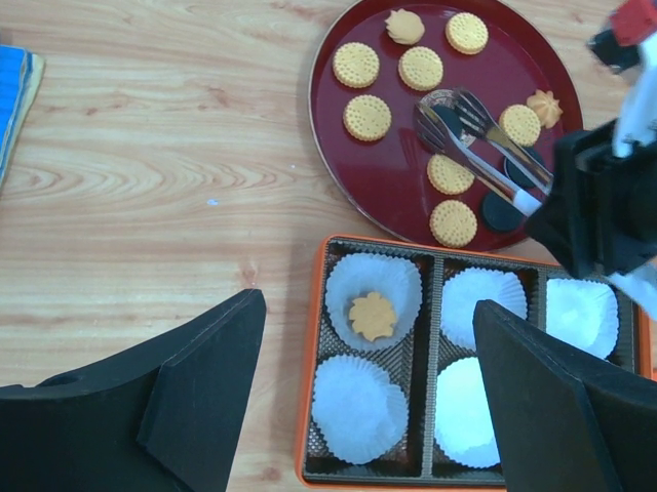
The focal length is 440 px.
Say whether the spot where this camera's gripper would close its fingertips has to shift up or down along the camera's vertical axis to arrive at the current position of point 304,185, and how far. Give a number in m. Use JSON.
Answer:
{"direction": "up", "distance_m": 0.079}

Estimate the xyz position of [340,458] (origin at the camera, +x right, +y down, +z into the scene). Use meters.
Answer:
(0.010, 0.177, 0.366)

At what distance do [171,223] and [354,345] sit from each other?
0.646ft

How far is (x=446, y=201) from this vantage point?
1.430ft

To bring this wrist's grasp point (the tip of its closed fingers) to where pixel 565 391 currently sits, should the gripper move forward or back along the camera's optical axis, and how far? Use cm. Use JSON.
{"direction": "back", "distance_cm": 7.3}

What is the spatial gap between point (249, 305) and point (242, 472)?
0.303 m

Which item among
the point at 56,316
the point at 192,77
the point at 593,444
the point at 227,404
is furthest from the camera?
the point at 192,77

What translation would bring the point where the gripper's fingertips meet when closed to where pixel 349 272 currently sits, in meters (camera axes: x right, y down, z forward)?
(0.007, 0.004, 0.255)

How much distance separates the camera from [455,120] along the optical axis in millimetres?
439

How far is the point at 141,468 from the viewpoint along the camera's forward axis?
2.96 inches

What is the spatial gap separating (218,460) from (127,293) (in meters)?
0.319

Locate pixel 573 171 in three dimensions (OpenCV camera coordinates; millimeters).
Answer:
(143, -44, 247)

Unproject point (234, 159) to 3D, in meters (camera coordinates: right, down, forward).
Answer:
(-0.088, -0.082, 0.430)

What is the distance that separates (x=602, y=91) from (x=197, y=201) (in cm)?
47.9

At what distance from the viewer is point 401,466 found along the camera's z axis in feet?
1.205

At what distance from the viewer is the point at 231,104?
0.440 meters

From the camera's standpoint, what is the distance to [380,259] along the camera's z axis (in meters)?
0.406

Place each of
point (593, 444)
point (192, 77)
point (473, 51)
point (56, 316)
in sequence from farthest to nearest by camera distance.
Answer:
point (473, 51)
point (192, 77)
point (56, 316)
point (593, 444)

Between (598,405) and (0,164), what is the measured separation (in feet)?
1.509

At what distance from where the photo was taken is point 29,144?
409 millimetres

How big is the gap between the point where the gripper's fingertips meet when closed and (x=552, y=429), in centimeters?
7.5

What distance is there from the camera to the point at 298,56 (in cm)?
45.9

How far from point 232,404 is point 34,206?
0.365 metres

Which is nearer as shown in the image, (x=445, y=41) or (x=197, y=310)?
(x=197, y=310)

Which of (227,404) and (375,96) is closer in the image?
(227,404)

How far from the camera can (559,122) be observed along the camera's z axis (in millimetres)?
479

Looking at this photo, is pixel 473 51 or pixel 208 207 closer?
pixel 208 207
